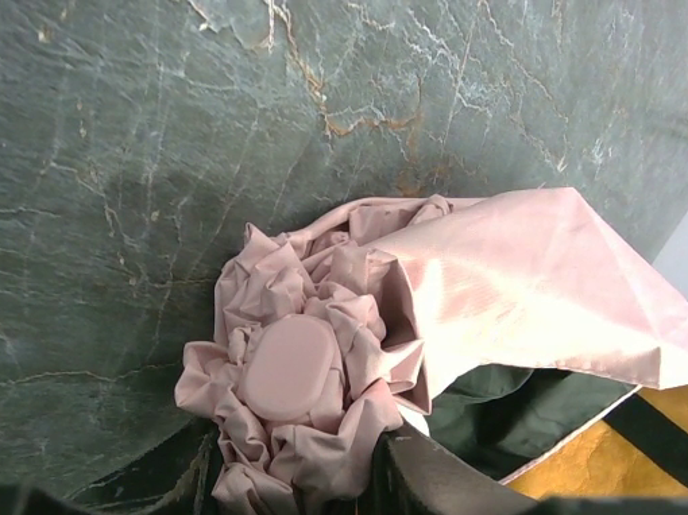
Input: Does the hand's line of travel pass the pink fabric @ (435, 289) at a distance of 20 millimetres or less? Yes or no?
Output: no
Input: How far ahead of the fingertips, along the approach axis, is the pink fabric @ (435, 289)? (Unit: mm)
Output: 6
